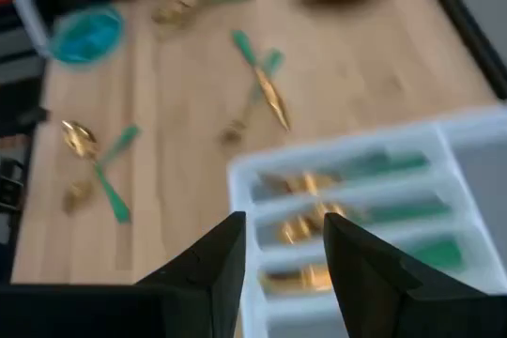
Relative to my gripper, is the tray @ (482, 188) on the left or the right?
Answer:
Right.
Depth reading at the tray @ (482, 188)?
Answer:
36.4 cm.
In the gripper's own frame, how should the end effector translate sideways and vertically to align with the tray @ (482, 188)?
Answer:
Right 26.0 cm; down 9.2 cm.
